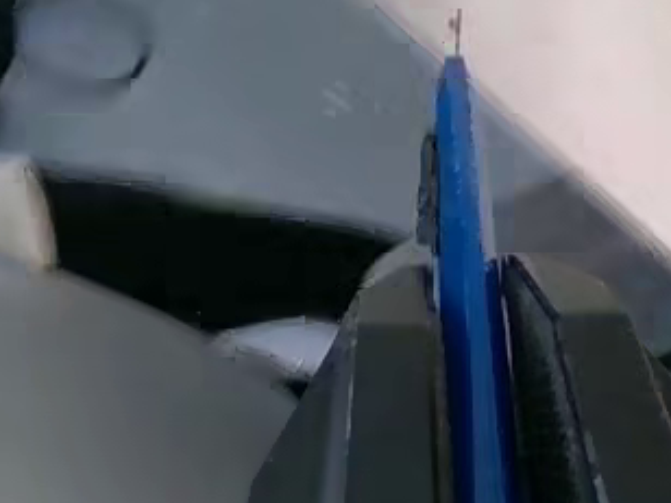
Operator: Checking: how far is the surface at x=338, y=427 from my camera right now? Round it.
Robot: 6 centimetres
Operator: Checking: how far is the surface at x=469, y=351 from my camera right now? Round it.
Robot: 8 centimetres
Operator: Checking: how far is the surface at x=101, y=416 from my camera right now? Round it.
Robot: 23 centimetres
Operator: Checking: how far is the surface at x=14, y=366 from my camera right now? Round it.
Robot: 23 centimetres
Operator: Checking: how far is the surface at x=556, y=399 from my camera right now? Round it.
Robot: 7 centimetres
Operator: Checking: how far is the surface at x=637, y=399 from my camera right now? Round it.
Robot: 6 centimetres
